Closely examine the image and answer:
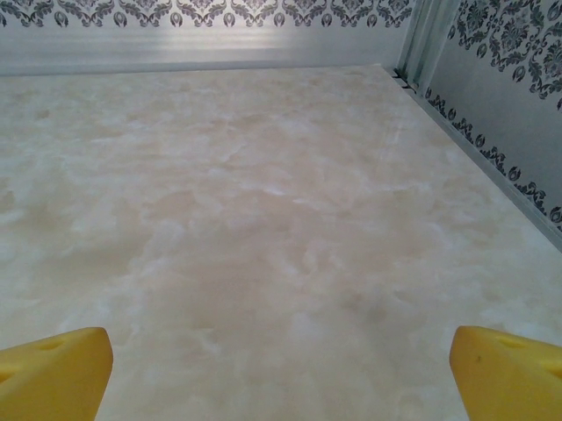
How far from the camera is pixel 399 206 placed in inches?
9.98

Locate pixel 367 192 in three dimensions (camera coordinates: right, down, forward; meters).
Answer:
(0.065, -0.017, 0.262)

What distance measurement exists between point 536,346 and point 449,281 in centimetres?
14.0

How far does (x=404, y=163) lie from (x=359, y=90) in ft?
0.435

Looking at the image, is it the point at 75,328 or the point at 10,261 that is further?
the point at 10,261

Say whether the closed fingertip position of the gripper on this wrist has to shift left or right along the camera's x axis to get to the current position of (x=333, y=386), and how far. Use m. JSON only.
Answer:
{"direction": "right", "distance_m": 0.024}

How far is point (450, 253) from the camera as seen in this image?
22.5 centimetres

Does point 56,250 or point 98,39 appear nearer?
point 56,250

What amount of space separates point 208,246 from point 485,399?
0.166 m

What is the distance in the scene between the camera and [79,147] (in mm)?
278

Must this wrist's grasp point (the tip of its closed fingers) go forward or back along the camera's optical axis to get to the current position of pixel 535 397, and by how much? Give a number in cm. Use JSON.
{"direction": "back", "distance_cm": 2.8}

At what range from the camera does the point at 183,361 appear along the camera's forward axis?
16.6 centimetres

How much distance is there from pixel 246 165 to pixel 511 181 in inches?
10.90

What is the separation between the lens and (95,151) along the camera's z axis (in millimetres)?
276

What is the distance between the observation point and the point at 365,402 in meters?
0.158

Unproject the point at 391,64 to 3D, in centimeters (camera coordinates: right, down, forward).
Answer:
(15.1, -20.6, 47.2)

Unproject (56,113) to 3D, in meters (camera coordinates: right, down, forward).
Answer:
(-0.205, -0.092, 0.312)

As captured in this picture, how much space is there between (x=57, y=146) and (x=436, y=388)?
314 mm

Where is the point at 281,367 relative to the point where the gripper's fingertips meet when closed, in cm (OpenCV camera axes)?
(-0.1, 3.9, 7.4)

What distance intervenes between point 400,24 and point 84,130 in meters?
0.394

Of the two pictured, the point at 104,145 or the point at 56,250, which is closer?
the point at 56,250

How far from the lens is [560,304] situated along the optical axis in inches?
7.96

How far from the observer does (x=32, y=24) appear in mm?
360

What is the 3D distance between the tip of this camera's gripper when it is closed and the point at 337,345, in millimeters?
94

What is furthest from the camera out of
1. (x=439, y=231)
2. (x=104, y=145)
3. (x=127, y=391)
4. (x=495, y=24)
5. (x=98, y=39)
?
(x=98, y=39)

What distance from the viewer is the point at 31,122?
0.980ft

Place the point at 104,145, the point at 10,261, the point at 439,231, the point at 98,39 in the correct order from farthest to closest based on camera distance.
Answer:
the point at 98,39, the point at 104,145, the point at 439,231, the point at 10,261
